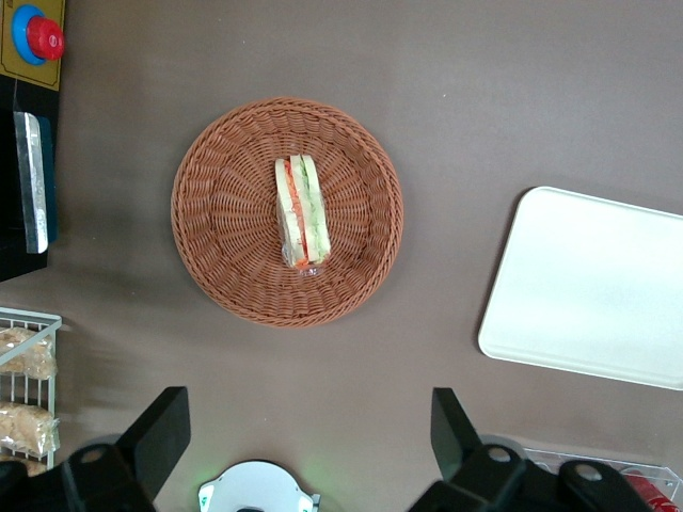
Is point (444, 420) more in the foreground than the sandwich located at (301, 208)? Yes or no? yes
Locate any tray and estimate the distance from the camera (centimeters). (588, 283), 61.7 cm
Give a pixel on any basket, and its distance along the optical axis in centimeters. (212, 212), 57.1 cm
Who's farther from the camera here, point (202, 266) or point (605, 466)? point (202, 266)
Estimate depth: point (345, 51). 53.2 cm
